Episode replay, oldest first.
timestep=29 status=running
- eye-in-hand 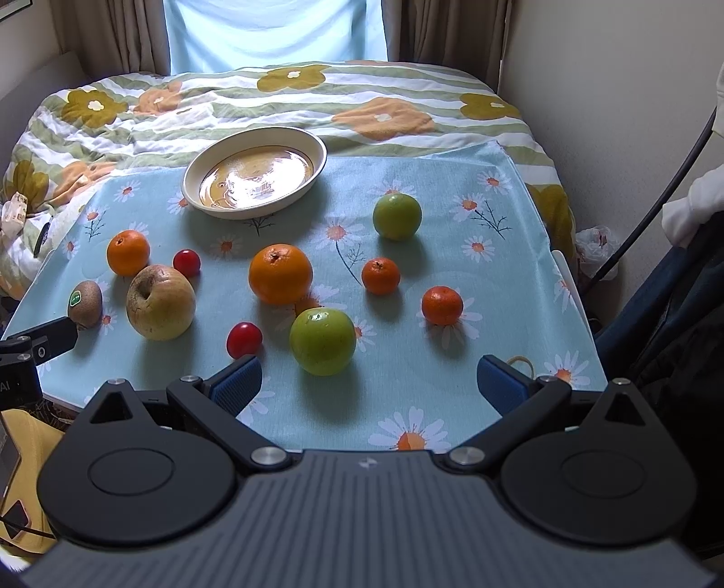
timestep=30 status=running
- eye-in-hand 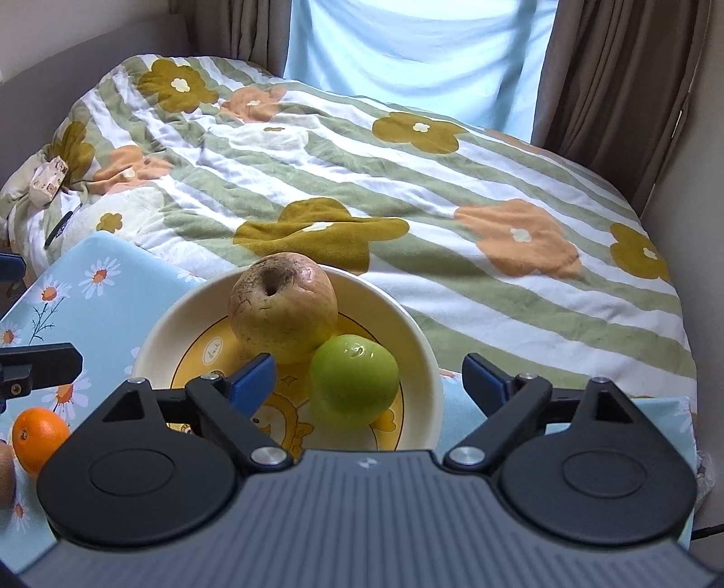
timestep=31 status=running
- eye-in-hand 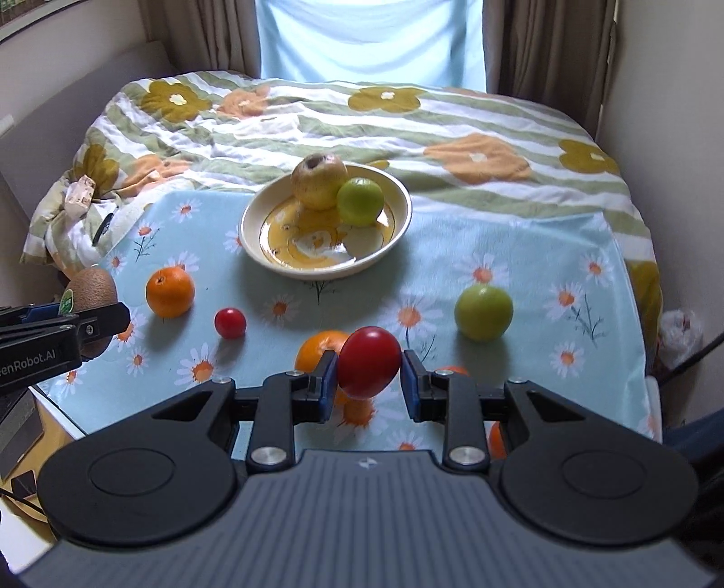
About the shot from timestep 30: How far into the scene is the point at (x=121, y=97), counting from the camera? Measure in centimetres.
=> The camera sees the point at (x=121, y=97) at a depth of 77.7 centimeters.
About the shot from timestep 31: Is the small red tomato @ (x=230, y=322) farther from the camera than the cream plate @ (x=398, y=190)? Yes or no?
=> No
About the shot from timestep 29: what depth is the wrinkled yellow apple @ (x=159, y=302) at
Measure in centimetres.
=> The camera depth at the wrinkled yellow apple @ (x=159, y=302) is 25.0 centimeters.
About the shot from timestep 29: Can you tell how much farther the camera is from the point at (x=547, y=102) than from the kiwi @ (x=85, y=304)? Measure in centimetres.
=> Compared with the kiwi @ (x=85, y=304), the point at (x=547, y=102) is farther from the lens by 67.7 centimeters.
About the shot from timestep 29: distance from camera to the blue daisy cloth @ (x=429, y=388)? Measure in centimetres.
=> The distance between the lens and the blue daisy cloth @ (x=429, y=388) is 27.0 centimeters.
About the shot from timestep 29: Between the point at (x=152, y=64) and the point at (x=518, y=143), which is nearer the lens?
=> From the camera's viewpoint, the closer of the point at (x=518, y=143) and the point at (x=152, y=64) is the point at (x=518, y=143).
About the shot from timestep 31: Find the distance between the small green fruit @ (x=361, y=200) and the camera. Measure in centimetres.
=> The camera is separated from the small green fruit @ (x=361, y=200) by 36.1 centimeters.
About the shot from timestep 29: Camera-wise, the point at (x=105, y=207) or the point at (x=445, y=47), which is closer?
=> Weighing the point at (x=105, y=207) against the point at (x=445, y=47) for camera distance, the nearer is the point at (x=105, y=207).
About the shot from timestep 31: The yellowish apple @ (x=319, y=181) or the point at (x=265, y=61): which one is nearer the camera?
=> Between the point at (x=265, y=61) and the yellowish apple @ (x=319, y=181), the nearer to the camera turns out to be the yellowish apple @ (x=319, y=181).
